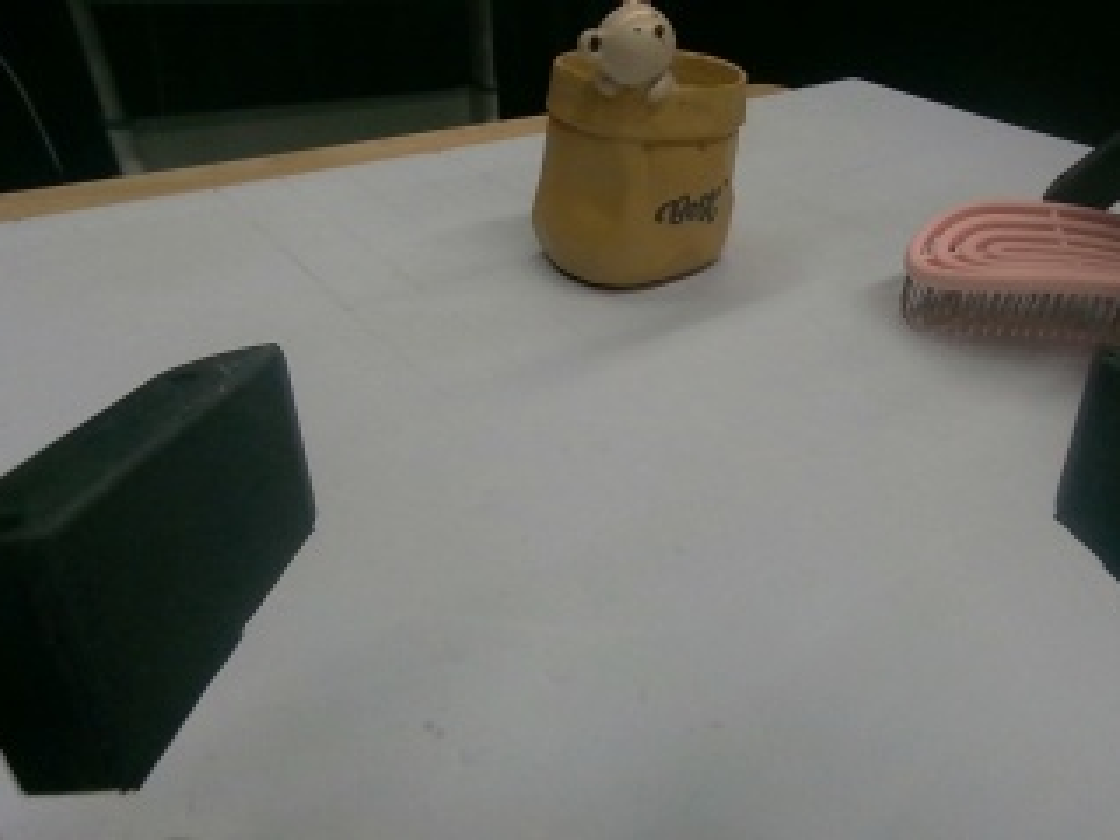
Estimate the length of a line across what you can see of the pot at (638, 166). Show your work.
Real size ≈ 7.3 cm
Opposite edges: (549, 137), (733, 161)
Size in pixels = √((733 − 549)² + (161 − 137)²) = 186 px
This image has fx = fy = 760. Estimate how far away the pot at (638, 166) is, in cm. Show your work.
Distance from the camera = focal length × real size ÷ size in pixels = 760 × 7.3 ÷ 186 = 29.8 cm
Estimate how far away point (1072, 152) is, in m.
0.529
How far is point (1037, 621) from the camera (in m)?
0.184
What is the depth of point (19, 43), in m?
1.241
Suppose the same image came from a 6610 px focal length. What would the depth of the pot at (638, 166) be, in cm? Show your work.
Distance from the camera = focal length × real size ÷ size in pixels = 6610 × 7.3 ÷ 186 = 259.4 cm
